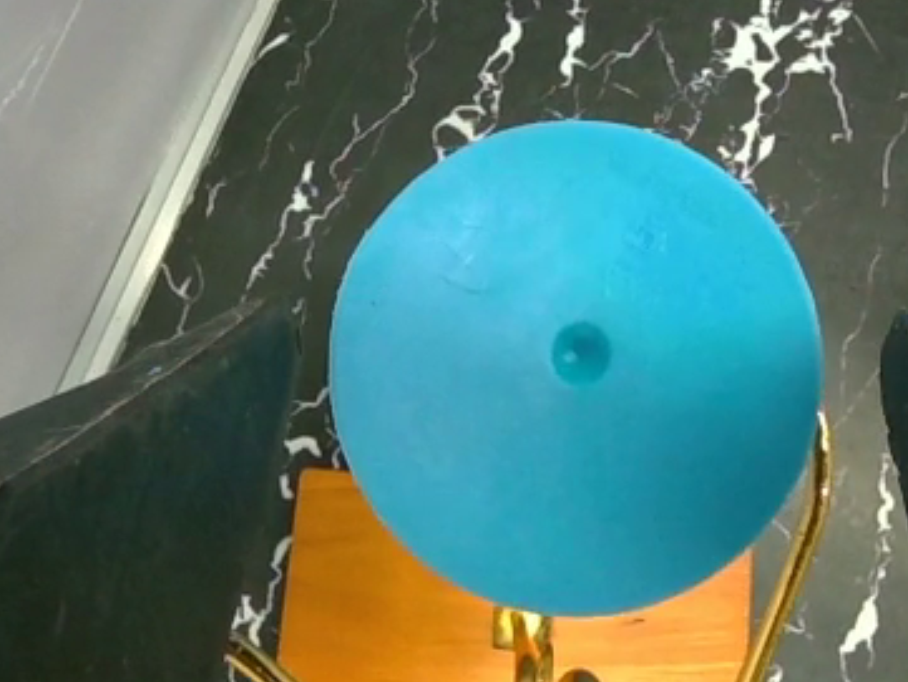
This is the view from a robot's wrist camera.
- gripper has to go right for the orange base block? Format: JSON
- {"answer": false}
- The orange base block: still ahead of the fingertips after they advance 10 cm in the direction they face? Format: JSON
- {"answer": false}
